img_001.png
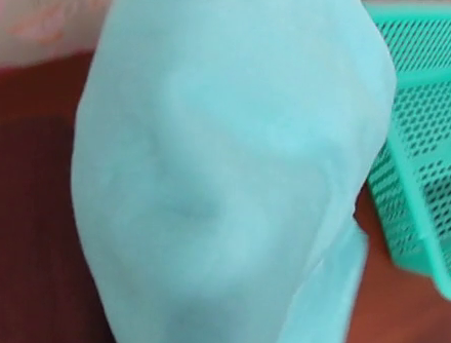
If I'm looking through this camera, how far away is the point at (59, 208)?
Looks like 261 millimeters.
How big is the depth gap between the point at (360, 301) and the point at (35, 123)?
Depth difference is 93 millimeters.
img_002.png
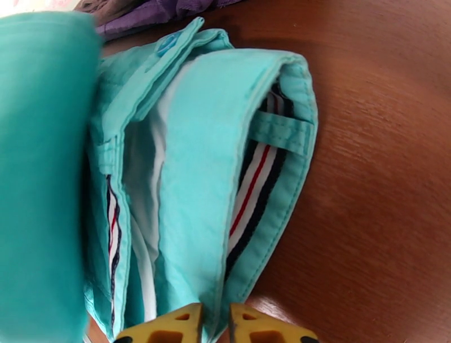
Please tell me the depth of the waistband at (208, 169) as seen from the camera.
Around 76 millimeters.
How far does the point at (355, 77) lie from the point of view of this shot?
80 millimeters from the camera.
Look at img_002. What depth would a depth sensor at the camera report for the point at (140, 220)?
105 millimeters, roughly.
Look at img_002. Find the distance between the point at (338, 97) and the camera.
That's 85 millimeters.
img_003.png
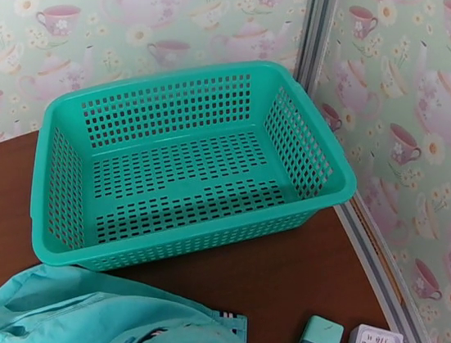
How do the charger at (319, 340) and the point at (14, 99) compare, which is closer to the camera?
Should be the charger at (319, 340).
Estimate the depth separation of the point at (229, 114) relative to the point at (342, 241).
Looks like 110 millimeters.
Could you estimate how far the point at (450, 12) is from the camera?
About 284 millimeters from the camera.
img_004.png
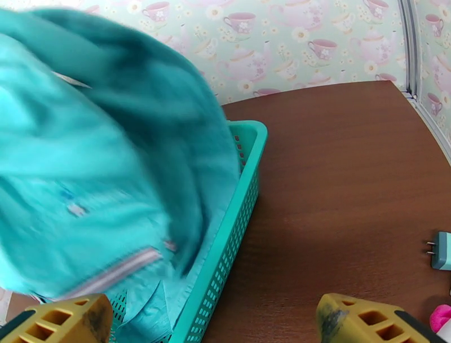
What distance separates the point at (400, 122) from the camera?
Roughly 325 millimeters.
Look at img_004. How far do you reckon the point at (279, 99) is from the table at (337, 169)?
Around 254 millimeters, point to point.
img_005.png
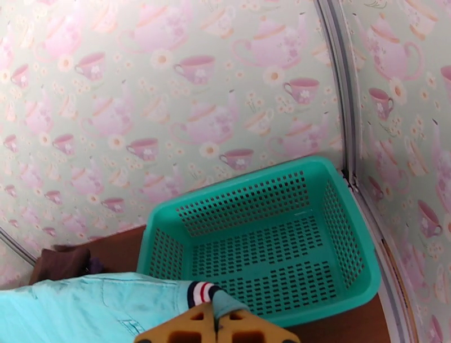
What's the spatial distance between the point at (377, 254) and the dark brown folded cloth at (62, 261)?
755 millimeters or so.
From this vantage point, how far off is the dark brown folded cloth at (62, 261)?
About 526 millimeters from the camera.
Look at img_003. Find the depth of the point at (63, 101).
Looks like 435 millimeters.
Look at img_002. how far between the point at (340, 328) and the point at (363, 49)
Looks like 124 millimeters.
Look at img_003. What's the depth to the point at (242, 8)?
It's about 507 millimeters away.
